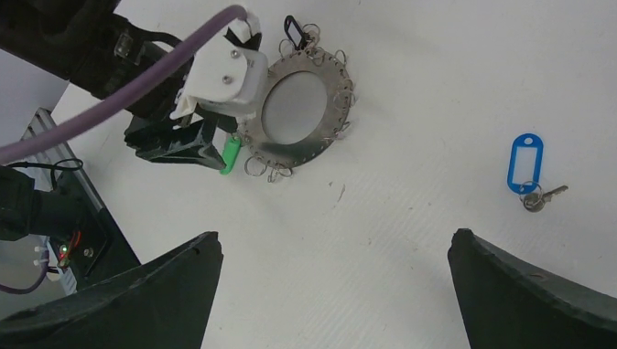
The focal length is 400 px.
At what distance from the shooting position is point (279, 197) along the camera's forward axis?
418mm

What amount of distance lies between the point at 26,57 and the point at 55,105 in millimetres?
632

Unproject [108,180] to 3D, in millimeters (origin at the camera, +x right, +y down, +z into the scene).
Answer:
(-295, 10, 607)

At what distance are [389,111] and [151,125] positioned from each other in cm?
20.8

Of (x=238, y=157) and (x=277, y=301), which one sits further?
(x=238, y=157)

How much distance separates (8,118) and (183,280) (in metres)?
0.87

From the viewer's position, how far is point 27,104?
0.80 meters

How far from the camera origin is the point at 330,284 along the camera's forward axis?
35.9cm

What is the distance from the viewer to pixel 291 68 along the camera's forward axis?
1.501 ft

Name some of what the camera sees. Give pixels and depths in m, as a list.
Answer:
- blue-tagged key (525, 164): 0.294 m
- black tag (293, 30): 0.474 m

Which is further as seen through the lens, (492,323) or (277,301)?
(277,301)

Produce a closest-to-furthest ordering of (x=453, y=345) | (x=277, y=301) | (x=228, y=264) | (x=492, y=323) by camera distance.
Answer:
(x=492, y=323)
(x=453, y=345)
(x=277, y=301)
(x=228, y=264)

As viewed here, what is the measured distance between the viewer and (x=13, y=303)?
0.67m

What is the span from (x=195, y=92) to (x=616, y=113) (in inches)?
11.72

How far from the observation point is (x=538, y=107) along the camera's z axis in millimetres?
301

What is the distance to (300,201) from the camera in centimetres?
40.3

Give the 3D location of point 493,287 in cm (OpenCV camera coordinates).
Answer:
(5.1, 3.1, 10.4)

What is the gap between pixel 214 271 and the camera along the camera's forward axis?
14.2 centimetres
